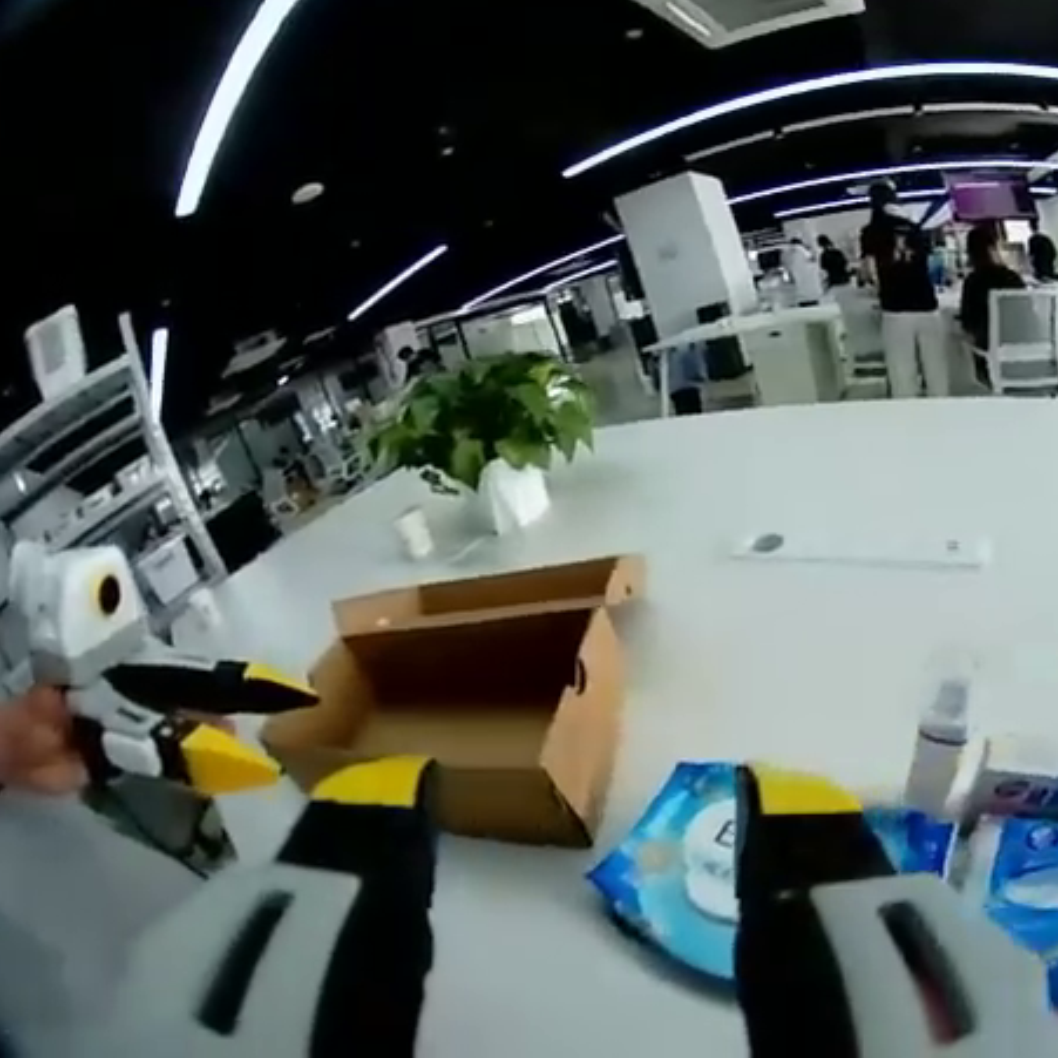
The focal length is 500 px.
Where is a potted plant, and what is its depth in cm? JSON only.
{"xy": [493, 430], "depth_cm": 73.1}
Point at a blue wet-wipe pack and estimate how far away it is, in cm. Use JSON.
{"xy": [716, 866], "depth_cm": 19.9}
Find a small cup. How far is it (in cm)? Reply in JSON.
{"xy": [416, 533], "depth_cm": 85.6}
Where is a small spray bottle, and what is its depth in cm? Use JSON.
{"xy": [941, 742], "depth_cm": 17.2}
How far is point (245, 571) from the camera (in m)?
1.34
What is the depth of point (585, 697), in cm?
30.5
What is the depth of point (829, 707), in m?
0.31
